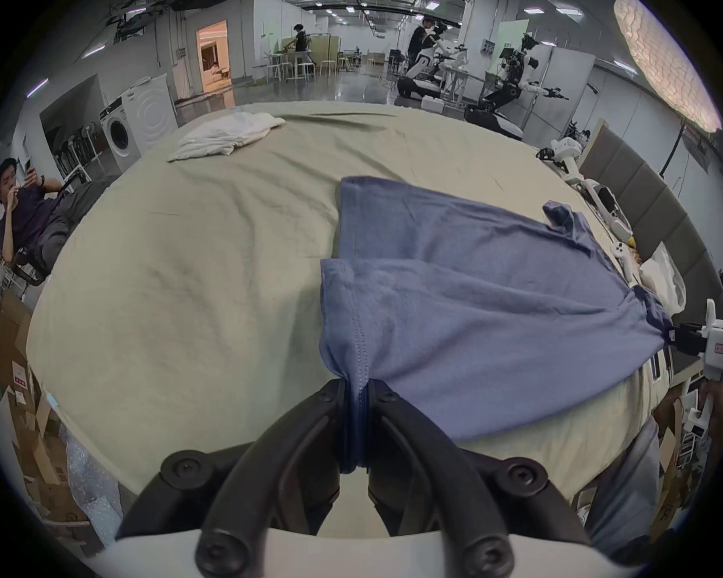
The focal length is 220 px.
Input: Can you tell how far pixel (238, 306) is from the camera (inches)?
Output: 8.0 inches
Input: Out of pixel (356, 378) and pixel (359, 204), which one is the farther away?
Output: pixel (359, 204)
Input: I'd like the distance from the camera to pixel (395, 408). Report lengths in inches.
Output: 3.1 inches
Input: So how far away from us is pixel (473, 221) in this picture (inches)?
Output: 11.5 inches
Input: which is deeper pixel (471, 152) or pixel (185, 217)
Output: pixel (471, 152)
Input: Based on this photo, what's the distance between pixel (473, 221) and pixel (185, 217) (inches)?
Output: 17.1 inches
